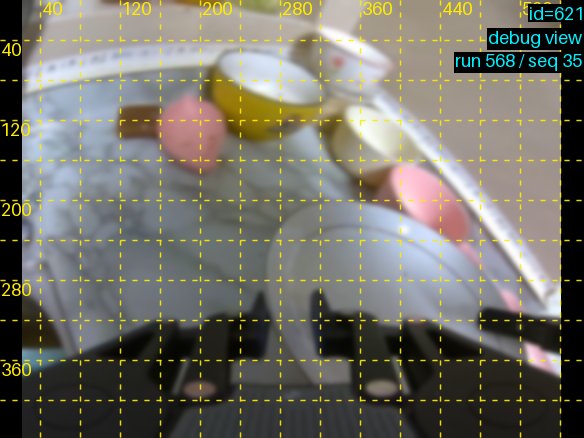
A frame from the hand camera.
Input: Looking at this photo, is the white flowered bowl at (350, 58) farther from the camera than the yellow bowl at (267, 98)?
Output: yes
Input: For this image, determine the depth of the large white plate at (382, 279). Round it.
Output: 8in
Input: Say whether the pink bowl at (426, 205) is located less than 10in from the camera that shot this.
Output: no
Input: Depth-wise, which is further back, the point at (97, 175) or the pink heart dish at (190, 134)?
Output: the pink heart dish at (190, 134)
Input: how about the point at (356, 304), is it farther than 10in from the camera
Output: no
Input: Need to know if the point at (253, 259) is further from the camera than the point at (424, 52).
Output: no
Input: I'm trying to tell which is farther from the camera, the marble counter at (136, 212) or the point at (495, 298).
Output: the marble counter at (136, 212)
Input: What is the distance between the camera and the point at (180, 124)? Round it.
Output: 12in
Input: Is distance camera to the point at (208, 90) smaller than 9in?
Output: no
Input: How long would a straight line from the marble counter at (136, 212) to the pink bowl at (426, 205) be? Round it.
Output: 13in
